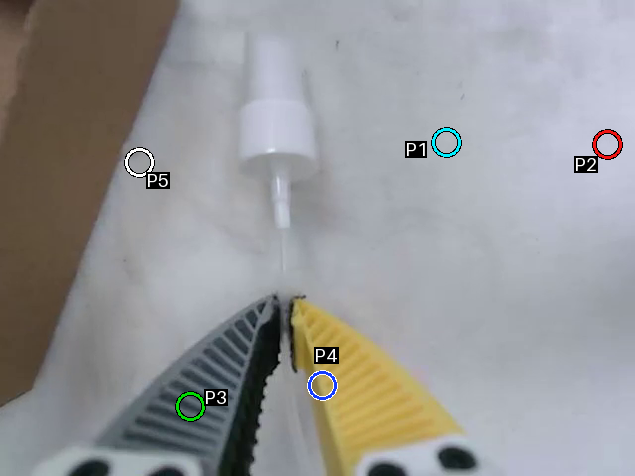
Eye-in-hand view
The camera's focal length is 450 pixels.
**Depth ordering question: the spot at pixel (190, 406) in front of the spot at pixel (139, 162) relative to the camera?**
Yes.

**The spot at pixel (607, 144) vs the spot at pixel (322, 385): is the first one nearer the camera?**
No.

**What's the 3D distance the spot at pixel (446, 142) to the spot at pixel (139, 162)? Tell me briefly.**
That's roughly 10.8 centimeters.

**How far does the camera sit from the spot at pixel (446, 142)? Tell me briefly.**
Roughly 14.5 centimeters.

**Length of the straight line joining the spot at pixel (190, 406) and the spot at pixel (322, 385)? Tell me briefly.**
Approximately 2.8 centimeters.

